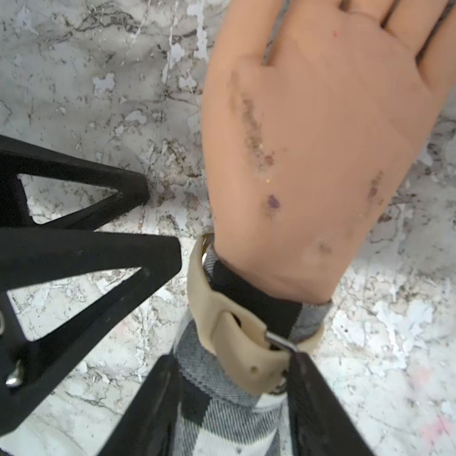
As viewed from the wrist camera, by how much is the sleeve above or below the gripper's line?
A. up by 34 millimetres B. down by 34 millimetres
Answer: B. down by 34 millimetres
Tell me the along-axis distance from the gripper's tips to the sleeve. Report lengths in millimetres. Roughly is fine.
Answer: 5 millimetres
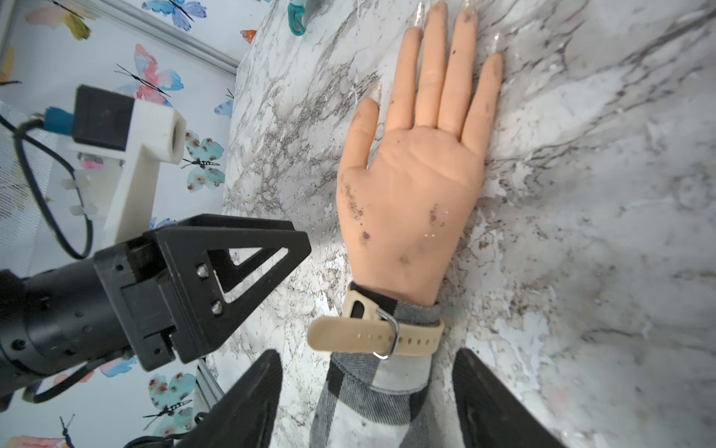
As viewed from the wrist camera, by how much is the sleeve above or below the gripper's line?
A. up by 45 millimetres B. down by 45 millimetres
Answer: B. down by 45 millimetres
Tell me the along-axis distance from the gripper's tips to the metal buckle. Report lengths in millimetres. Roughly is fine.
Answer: 30 millimetres
